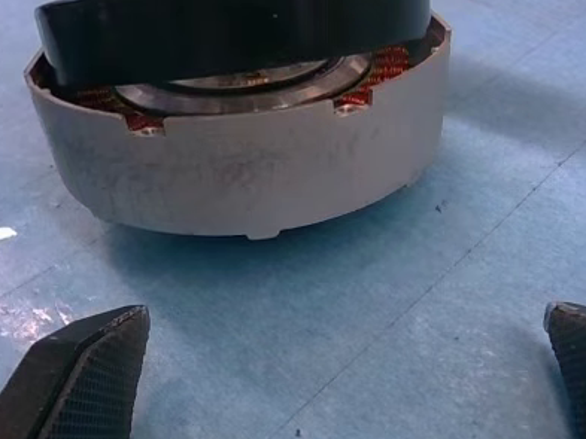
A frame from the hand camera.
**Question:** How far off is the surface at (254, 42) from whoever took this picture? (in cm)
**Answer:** 9.6

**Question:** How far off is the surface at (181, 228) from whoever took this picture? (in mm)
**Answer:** 116

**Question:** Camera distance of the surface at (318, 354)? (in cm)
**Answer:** 11.3

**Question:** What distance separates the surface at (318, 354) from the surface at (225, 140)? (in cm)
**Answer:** 4.4

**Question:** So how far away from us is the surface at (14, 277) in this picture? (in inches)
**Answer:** 5.3

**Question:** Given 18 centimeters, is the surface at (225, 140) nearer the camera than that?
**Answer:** Yep.

